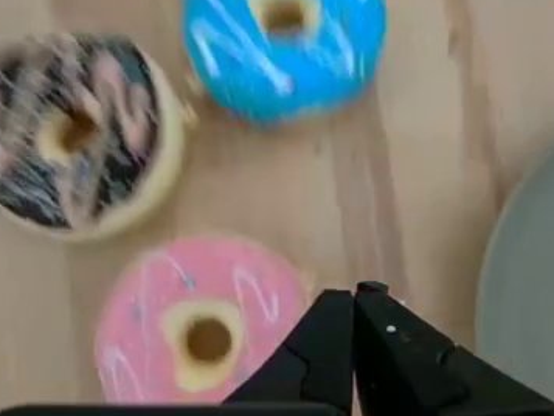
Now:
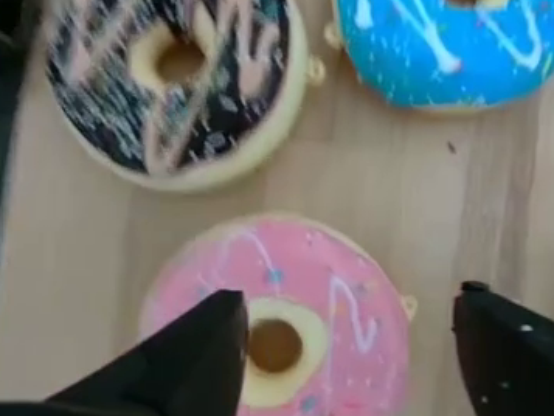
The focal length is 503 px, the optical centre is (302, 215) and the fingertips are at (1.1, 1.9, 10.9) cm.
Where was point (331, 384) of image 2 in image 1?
[252, 351]
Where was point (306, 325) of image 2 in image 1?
[224, 313]
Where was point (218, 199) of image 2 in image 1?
[135, 234]
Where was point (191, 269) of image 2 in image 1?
[125, 295]
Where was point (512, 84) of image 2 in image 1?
[339, 88]
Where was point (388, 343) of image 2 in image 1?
[291, 308]
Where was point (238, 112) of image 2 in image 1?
[130, 162]
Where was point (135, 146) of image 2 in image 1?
[55, 208]
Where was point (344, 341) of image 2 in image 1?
[254, 316]
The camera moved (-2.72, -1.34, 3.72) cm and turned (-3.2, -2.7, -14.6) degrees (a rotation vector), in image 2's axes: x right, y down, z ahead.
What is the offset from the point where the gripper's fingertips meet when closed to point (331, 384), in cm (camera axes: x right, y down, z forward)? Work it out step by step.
Same point in image 1: (252, 351)
Lens distortion: small
Without the rotation = (252, 351) rotated by (3.2, 2.7, 14.6) degrees = (248, 307)
Shift in x = 248 - 331 = -83 px
Pixels from centre = 248 - 302 = -54 px
Depth = (focal length * move right - pixels from centre * move ahead) / shift = (503 * (-2.72) - (-54) * 3.72) / (-83) = (-1368.16 - (-200.88)) / (-83) = -1167.28 / (-83) = 14.1 cm
Right of the camera = (x - centre x) * depth / focal length = (331 - 302) * 14.1 / 503 = 0.8 cm
Down from the camera = (y - centre y) * depth / focal length = (384 - 215) * 14.1 / 503 = 4.7 cm
From the fingertips = (right, down, depth) - fingertips = (0.8, 4.7, 14.1) - (1.1, 1.9, 10.9) = (-0.3, 2.8, 3.2) cm
Is that point where the fingertips would close? no
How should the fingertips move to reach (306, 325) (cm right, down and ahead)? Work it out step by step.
Same point in image 1: (224, 313)
Lens distortion: small
Without the rotation = (224, 313) rotated by (3.2, 2.7, 14.6) degrees = (230, 264)
Shift in x = 230 - 306 = -76 px
Pixels from centre = 230 - 302 = -72 px
Depth = (focal length * move right - pixels from centre * move ahead) / shift = (503 * (-2.72) - (-72) * 3.72) / (-76) = (-1368.16 - (-267.84)) / (-76) = -1100.32 / (-76) = 14.5 cm
Right of the camera = (x - centre x) * depth / focal length = (306 - 302) * 14.5 / 503 = 0.1 cm
Down from the camera = (y - centre y) * depth / focal length = (325 - 215) * 14.5 / 503 = 3.2 cm
From the fingertips = (right, down, depth) - fingertips = (0.1, 3.2, 14.5) - (1.1, 1.9, 10.9) = (-1.0, 1.3, 3.6) cm
Is that point where the fingertips would close? no
